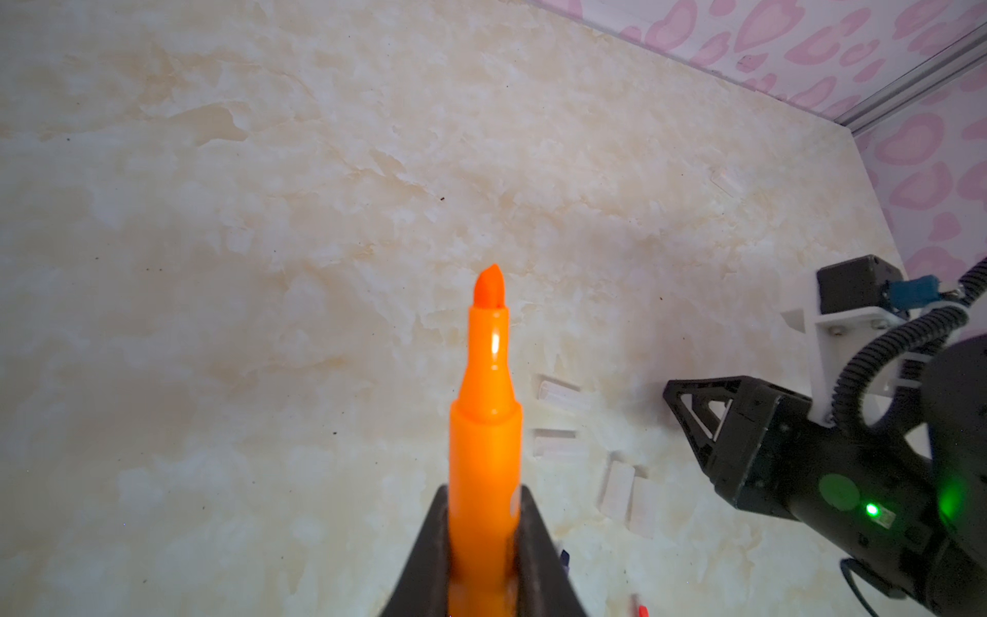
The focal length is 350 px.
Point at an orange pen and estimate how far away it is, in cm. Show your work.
Position in the image: (485, 414)
Opposite edges: (450, 440), (521, 441)
Size in pixels = √((521 − 450)² + (441 − 440)²) = 71 px
Real size ≈ 1.4 cm
Depth = focal length × real size / size in pixels = 350 × 1.4 / 71 = 6.9 cm
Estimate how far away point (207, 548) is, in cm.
17.1
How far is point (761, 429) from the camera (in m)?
0.184
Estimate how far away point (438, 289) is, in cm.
25.0
